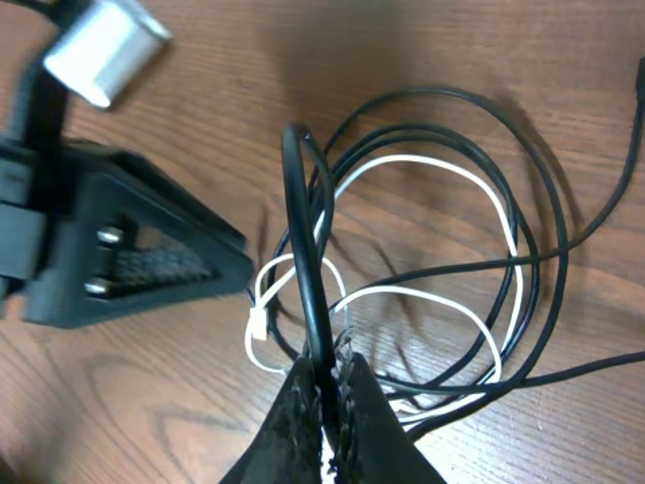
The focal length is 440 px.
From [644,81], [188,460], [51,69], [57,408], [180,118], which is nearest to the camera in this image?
[51,69]

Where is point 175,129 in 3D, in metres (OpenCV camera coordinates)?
(-0.148, -0.113, 0.438)

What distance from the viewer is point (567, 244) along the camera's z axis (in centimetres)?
26.4

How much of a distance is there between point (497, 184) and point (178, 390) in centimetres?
32.2

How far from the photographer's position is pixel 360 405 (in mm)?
73

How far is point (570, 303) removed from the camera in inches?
10.36

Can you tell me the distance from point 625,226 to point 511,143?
85 mm

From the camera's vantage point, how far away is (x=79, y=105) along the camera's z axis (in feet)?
1.702

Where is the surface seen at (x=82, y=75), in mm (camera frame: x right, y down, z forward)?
(-94, -65, 169)

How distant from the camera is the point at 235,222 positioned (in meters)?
0.389

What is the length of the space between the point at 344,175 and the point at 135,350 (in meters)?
0.272

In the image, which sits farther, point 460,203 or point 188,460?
point 188,460

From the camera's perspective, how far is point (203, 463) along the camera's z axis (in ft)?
1.235

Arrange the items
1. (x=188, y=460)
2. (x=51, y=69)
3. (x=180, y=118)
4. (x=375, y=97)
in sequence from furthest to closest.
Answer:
(x=180, y=118), (x=188, y=460), (x=375, y=97), (x=51, y=69)

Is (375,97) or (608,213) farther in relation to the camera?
(375,97)

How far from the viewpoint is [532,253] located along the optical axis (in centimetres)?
27.4

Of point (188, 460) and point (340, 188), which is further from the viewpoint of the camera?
point (188, 460)

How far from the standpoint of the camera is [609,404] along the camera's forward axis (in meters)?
0.249

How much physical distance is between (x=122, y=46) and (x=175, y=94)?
292 mm

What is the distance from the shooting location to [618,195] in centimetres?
25.7

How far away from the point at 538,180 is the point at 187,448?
0.358 metres

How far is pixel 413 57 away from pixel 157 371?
35.5 cm

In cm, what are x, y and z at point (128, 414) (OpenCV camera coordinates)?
(-19.0, 16.9, 42.5)
